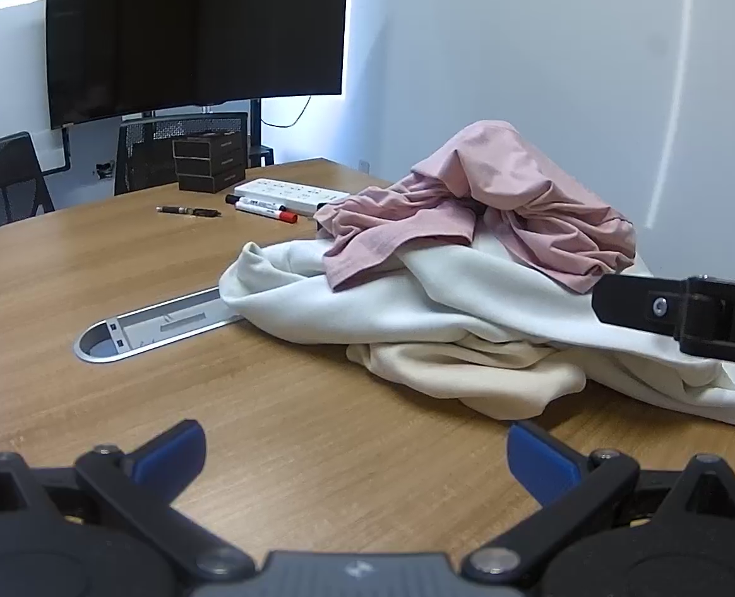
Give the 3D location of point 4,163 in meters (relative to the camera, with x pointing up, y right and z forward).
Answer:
(0.437, -1.145, 1.110)

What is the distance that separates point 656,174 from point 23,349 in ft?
4.97

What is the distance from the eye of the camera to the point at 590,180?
136.4 centimetres

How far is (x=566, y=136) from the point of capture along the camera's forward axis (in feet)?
4.54

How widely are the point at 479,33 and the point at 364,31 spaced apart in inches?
26.31

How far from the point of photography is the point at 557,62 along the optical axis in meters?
1.32

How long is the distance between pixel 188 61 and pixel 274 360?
1.40 m

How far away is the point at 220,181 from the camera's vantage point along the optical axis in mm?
828

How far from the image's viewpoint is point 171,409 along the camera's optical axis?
0.35 meters

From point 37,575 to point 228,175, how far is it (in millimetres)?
874

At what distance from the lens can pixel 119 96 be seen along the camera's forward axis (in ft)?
4.20

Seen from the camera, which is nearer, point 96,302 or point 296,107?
point 96,302

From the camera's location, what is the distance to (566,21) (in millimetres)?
1244

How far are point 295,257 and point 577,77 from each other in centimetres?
131.9

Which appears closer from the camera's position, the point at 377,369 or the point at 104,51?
the point at 377,369

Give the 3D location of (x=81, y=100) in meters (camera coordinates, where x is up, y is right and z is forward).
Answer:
(0.638, -0.908, 1.198)

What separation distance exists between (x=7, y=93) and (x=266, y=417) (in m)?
1.53

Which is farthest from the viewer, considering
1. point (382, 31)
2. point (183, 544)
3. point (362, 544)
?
point (382, 31)

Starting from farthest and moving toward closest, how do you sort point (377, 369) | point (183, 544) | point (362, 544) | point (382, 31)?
1. point (382, 31)
2. point (377, 369)
3. point (362, 544)
4. point (183, 544)

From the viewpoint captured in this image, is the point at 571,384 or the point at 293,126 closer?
the point at 571,384

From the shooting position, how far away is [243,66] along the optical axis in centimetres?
150.6

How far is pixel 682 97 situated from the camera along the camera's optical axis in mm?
1040

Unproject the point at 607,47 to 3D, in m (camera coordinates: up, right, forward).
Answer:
(0.787, 0.745, 1.171)
